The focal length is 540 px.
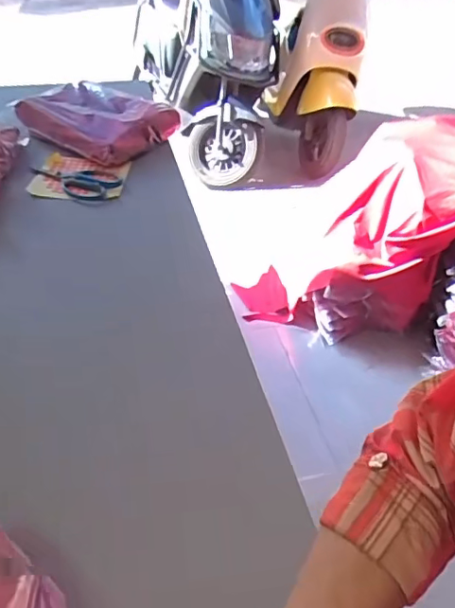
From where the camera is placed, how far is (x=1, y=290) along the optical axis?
725 millimetres

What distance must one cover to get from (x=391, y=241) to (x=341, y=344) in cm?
35.8

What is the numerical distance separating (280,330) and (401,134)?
0.709 m

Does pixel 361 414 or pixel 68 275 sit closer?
pixel 68 275

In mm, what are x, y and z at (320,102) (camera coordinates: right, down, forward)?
(459, -996, 2655)

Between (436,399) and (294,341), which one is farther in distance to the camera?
(294,341)

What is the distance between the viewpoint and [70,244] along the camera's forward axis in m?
0.805

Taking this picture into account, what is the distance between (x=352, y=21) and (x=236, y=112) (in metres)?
0.694

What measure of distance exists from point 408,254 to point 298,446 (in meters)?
0.738

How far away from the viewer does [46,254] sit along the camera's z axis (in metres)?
0.776

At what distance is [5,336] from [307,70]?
94.93 inches

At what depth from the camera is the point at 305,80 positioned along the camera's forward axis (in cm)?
272.5

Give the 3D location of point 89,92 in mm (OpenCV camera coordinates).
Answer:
(-279, -428, 1077)

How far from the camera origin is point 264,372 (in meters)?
1.766

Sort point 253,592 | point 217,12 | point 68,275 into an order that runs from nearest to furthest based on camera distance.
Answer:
1. point 253,592
2. point 68,275
3. point 217,12

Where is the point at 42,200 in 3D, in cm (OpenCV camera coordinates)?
(-30.3, -16.9, 87.1)

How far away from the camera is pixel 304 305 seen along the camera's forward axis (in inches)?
68.06

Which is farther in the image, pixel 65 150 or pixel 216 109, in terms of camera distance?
pixel 216 109

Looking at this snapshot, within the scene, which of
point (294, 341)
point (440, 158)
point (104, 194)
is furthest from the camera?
point (294, 341)

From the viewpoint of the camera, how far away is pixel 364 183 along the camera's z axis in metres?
1.675

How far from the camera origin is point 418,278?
63.70 inches

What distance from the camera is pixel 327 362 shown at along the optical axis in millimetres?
1736

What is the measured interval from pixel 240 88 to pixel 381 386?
1.503m
